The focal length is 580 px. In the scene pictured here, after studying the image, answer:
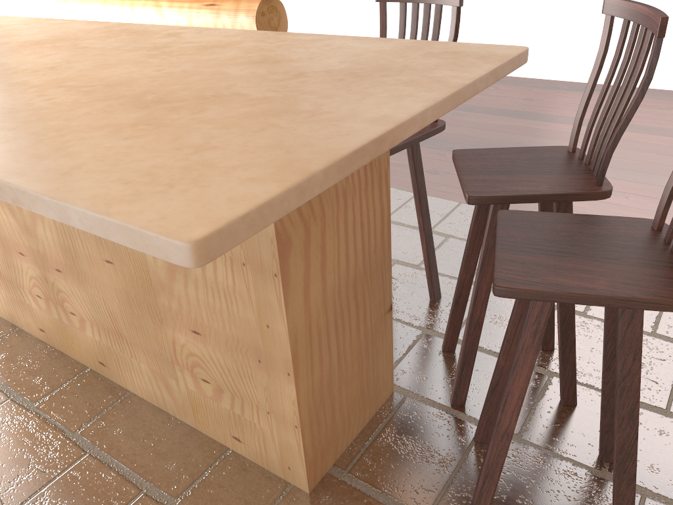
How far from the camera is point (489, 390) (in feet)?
6.02

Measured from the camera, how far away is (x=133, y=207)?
790 mm

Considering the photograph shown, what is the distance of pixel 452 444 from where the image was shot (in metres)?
1.99

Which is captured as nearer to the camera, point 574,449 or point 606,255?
point 606,255

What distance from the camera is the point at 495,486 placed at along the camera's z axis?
1650 millimetres

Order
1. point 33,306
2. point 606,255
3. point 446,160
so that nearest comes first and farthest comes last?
point 606,255 < point 33,306 < point 446,160

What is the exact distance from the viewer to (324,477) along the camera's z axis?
6.24 feet

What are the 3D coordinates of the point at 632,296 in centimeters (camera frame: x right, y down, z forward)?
(62, 9, 122)

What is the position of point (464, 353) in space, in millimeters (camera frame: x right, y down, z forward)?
(446, 352, 2033)

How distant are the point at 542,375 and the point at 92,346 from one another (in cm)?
178

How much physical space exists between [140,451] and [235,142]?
147 centimetres

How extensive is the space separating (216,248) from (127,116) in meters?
0.59

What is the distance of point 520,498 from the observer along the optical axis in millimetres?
1792

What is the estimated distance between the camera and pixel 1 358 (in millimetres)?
2546

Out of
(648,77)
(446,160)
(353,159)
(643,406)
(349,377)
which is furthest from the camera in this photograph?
(446,160)

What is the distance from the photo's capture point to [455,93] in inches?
47.2

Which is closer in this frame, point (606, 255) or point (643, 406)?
point (606, 255)

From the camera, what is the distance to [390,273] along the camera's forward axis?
1948 millimetres

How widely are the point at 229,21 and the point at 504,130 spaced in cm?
232

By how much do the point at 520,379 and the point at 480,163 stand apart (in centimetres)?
74

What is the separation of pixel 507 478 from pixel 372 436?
18.1 inches

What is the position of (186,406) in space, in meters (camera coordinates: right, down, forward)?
(-0.54, 0.55, 2.08)

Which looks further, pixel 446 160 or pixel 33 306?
pixel 446 160
